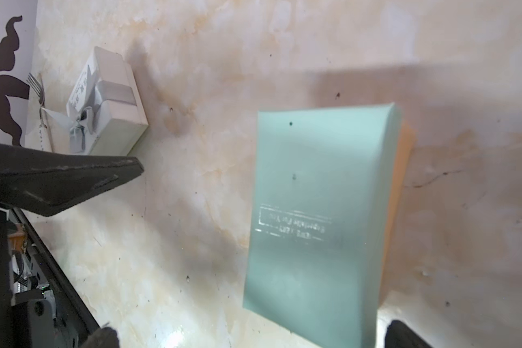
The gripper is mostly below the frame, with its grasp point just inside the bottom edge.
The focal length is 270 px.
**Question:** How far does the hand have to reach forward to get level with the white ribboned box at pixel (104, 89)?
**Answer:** 163 mm.

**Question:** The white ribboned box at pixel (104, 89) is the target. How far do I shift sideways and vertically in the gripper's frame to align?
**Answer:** Left by 120 mm, up by 53 mm.

